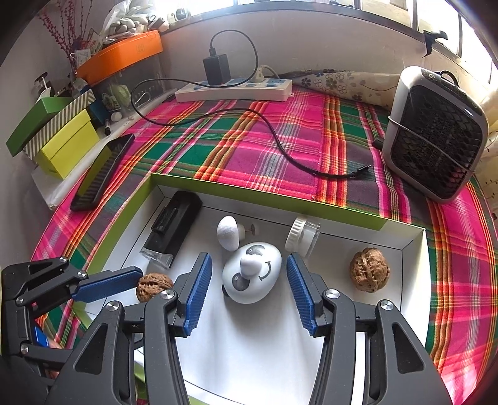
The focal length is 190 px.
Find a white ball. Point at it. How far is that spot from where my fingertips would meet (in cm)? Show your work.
Where the fingertips would meet: pixel (249, 261), depth ≈ 12.9 cm
White ball: pixel (228, 232), depth ≈ 13.0 cm
Forward = object depth - fingertip depth = 13.0 - 12.9 = 0.1 cm
Right of the fingertips ≈ -1.4 cm
Down from the fingertips ≈ -2.1 cm
Straight-line distance = √(forward² + right² + down²) = √(0.1² + (-1.4)² + (-2.1)²) = 2.5 cm
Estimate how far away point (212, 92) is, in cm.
33.2
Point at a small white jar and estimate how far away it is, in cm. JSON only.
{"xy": [303, 235], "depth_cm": 11.9}
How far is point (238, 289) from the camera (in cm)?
11.1
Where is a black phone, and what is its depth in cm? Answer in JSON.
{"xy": [101, 173], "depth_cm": 22.6}
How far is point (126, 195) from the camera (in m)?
0.20
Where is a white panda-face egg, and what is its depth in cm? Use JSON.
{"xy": [252, 273], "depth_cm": 11.1}
